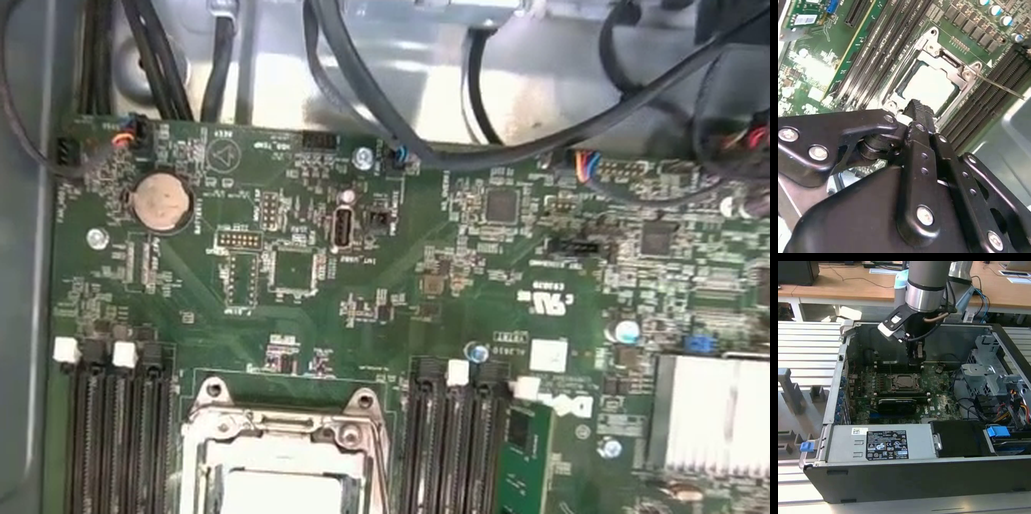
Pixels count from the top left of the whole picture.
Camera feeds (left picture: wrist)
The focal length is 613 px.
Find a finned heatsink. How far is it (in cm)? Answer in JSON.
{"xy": [721, 414], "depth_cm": 21.7}
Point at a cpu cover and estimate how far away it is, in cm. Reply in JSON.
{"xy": [282, 420], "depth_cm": 22.1}
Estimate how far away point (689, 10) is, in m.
0.23
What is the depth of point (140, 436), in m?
0.23
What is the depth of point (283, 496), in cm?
22.1
